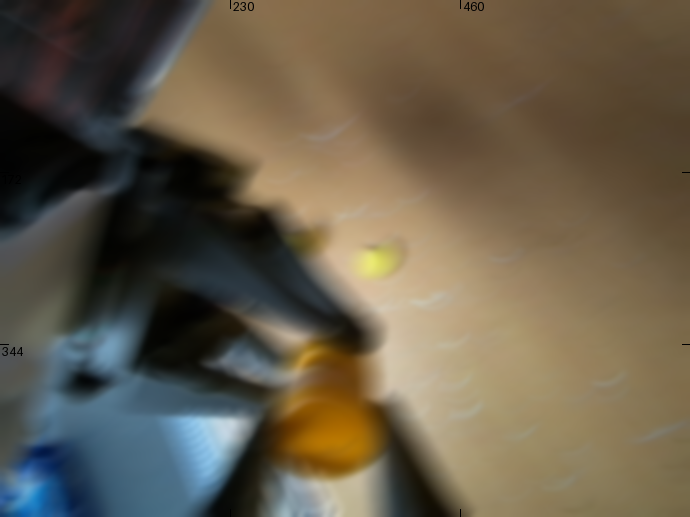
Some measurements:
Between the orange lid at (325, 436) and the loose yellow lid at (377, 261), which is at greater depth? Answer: loose yellow lid
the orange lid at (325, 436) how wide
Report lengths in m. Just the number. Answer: 0.030
